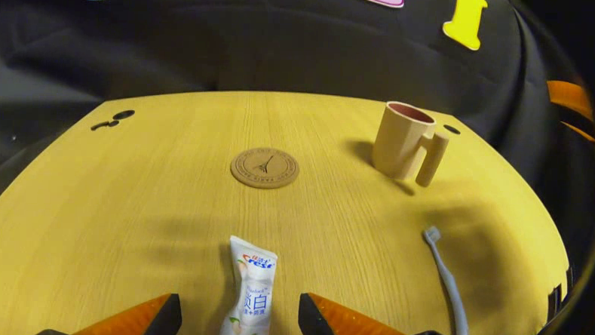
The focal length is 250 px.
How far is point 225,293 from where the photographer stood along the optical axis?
165 mm

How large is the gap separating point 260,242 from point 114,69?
0.574 meters

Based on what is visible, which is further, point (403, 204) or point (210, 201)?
point (403, 204)

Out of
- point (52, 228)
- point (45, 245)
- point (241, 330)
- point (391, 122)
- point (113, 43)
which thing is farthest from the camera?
point (113, 43)

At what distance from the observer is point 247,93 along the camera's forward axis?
559 millimetres

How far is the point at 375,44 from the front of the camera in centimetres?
50.3

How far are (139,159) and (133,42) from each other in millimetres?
357

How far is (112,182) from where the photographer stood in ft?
0.819

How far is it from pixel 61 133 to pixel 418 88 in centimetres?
100.8

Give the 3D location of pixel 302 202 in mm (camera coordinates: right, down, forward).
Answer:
(7, 45, 272)

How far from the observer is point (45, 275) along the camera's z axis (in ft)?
0.379

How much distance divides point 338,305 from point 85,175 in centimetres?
36.6

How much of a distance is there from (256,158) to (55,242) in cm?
29.0

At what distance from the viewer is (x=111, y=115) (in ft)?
1.352

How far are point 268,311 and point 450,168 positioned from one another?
418 millimetres

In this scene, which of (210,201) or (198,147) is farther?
(198,147)

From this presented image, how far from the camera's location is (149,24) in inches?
14.52

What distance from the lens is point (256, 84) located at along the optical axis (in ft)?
1.823

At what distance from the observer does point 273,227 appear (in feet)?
0.771

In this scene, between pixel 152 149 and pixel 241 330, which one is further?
pixel 152 149

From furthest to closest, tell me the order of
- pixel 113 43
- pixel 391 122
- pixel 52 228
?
pixel 113 43, pixel 391 122, pixel 52 228

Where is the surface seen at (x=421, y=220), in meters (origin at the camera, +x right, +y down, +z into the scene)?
(0.160, 0.069, 0.272)

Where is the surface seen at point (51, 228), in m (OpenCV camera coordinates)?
(-0.284, 0.074, 0.163)
